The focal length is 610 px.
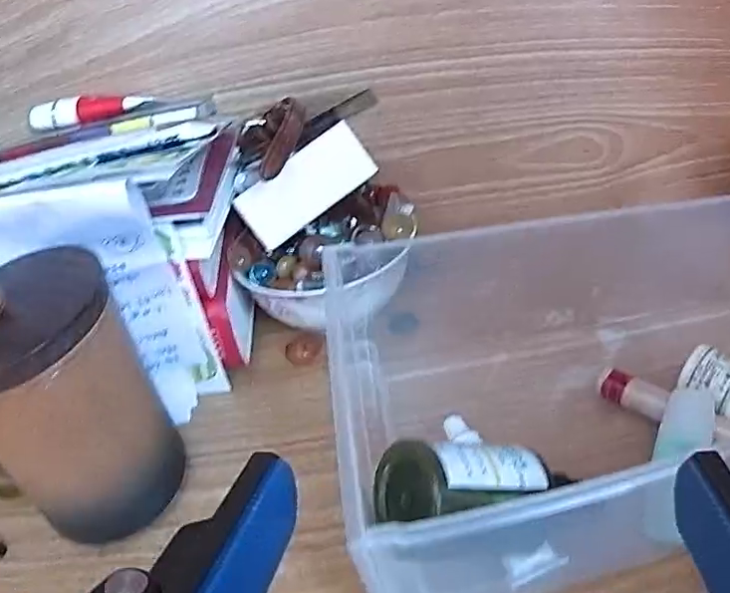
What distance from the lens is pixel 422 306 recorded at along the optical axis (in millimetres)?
321

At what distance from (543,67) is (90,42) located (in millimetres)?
289

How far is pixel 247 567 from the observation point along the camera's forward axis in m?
0.09

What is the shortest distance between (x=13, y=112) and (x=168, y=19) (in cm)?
12.3

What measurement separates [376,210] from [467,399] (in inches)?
4.90

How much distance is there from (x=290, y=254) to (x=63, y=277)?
12.9cm

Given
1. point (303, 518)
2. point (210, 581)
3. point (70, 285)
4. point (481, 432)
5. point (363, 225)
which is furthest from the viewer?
point (363, 225)

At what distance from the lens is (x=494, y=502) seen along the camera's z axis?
187 millimetres

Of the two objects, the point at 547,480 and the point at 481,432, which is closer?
the point at 547,480

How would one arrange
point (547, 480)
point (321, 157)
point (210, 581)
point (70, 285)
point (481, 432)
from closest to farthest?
point (210, 581) < point (547, 480) < point (70, 285) < point (481, 432) < point (321, 157)

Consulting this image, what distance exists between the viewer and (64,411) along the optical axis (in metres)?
0.22

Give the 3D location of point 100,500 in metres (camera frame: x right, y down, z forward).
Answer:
(-0.122, 0.088, 0.246)

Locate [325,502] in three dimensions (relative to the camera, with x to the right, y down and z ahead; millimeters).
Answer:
(-21, 94, 270)

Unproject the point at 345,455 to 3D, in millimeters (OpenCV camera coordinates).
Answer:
(-7, 50, 190)

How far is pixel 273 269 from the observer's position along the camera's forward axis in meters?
0.33

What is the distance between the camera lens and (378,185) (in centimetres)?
39.9

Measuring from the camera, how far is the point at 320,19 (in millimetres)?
339

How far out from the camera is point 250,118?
0.37 m

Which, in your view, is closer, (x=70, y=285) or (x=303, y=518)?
(x=70, y=285)

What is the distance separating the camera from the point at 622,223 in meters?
0.30

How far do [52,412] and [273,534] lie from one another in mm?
155

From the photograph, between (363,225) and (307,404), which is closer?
(307,404)

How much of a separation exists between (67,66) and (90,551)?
0.911 feet
